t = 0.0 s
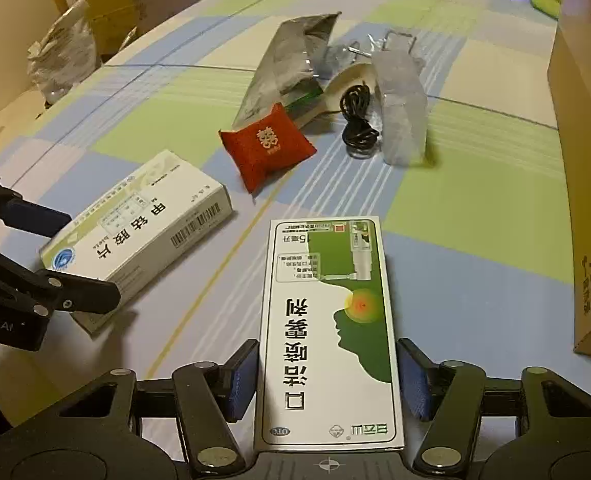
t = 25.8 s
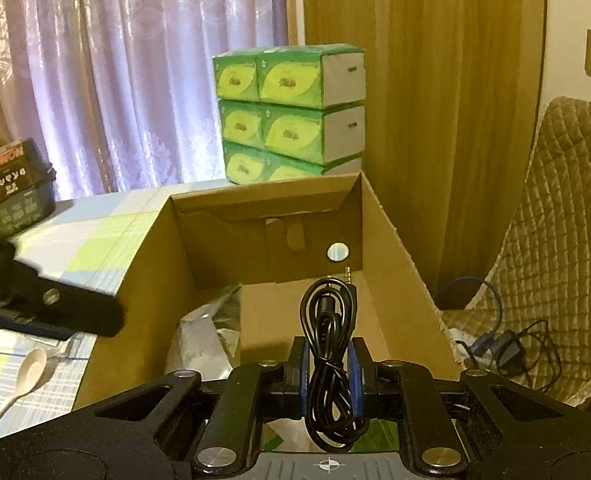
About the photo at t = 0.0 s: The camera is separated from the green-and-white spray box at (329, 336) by 5.1 inches.
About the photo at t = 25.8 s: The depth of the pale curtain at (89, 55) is 50.9 inches.
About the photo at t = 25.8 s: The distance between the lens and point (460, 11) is 23.1 inches.
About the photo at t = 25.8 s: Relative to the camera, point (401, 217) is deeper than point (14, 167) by 8.1 inches.
